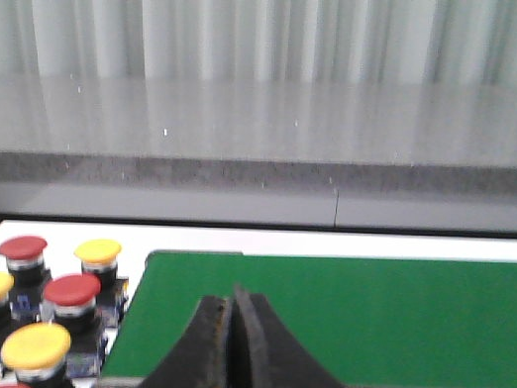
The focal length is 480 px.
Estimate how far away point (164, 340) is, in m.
0.301
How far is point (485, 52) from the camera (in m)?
1.058
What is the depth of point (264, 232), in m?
0.595
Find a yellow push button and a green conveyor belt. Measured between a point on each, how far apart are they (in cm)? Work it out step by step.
Yellow push button: at (36, 346), depth: about 29.0 cm
Green conveyor belt: at (437, 326), depth: about 31.5 cm
Offset in the image plane: about 24.9 cm
Depth offset = 31.5 - 29.0 = 2.5 cm
Distance = sqrt(offset in the image plane^2 + depth offset^2) = sqrt(24.9^2 + 2.5^2) = 25.0 cm
